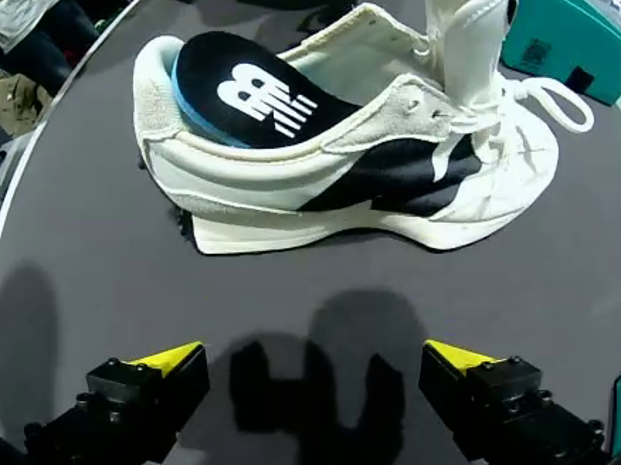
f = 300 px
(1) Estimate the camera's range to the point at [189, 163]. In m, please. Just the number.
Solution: 0.120
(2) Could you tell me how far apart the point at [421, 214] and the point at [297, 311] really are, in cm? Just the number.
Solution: 9.2
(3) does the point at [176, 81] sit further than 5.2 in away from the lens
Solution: No
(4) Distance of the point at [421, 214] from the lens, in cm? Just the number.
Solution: 16.3
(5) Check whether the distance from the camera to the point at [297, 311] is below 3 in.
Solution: No
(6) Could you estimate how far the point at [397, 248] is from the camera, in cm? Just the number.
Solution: 19.1
